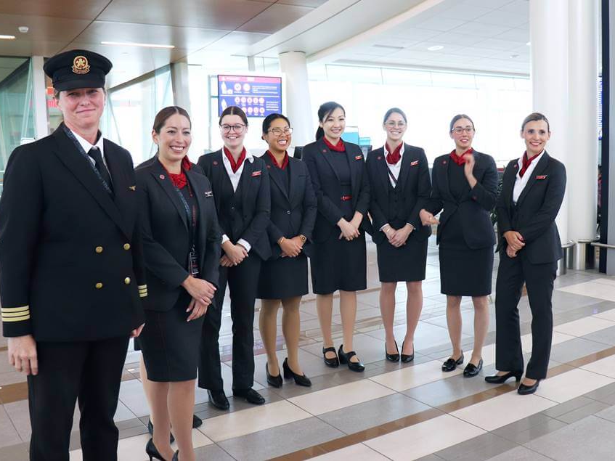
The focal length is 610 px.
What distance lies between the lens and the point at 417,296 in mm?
4166

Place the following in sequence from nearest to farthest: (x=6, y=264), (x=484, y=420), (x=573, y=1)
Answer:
(x=6, y=264), (x=484, y=420), (x=573, y=1)

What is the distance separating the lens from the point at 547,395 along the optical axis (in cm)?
358

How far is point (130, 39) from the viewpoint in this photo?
30.7 feet

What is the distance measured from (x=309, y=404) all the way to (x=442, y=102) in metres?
16.2

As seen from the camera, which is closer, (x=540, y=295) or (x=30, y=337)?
(x=30, y=337)

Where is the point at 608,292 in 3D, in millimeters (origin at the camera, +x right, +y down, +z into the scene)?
(2989, 614, 6206)

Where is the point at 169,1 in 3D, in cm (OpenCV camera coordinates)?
(-165, -274, 725)

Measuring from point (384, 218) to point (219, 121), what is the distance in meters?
1.31

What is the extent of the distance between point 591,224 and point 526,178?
14.1ft

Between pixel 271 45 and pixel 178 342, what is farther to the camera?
pixel 271 45

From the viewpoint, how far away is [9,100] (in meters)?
11.5

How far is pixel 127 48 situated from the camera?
9993 mm

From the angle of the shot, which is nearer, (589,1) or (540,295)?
(540,295)

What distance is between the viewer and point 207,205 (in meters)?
2.66

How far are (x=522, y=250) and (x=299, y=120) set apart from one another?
10.2 metres

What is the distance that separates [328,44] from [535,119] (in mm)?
9925

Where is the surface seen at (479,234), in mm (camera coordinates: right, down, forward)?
(1063, 27, 3828)

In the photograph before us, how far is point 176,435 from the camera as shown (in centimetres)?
252

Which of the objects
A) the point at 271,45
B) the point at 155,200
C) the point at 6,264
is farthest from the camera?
the point at 271,45

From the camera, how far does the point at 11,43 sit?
9624 mm

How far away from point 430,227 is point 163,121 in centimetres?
210

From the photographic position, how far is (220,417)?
10.7ft
